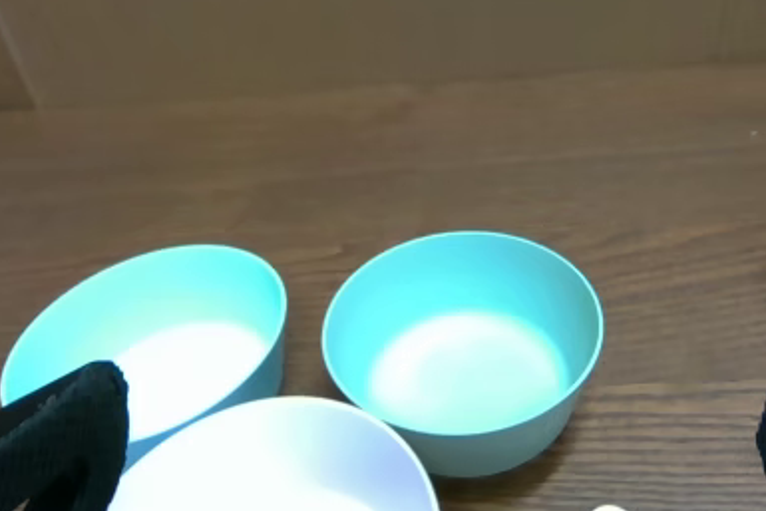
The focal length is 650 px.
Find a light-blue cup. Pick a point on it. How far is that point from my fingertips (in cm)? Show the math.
Where the fingertips would meet: at (444, 395), depth ≈ 9.5 cm
Light-blue cup: at (462, 323), depth ≈ 33.2 cm
Forward = object depth − fingertip depth = 33.2 − 9.5 = 23.7 cm
Right of the fingertips ≈ 0.7 cm
Down from the fingertips ≈ 4.6 cm
Total distance = √(forward² + right² + down²) = √(23.7² + 0.7² + 4.6²) = 24.2 cm
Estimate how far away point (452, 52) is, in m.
0.60
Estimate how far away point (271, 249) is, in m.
0.41
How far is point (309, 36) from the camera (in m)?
0.59
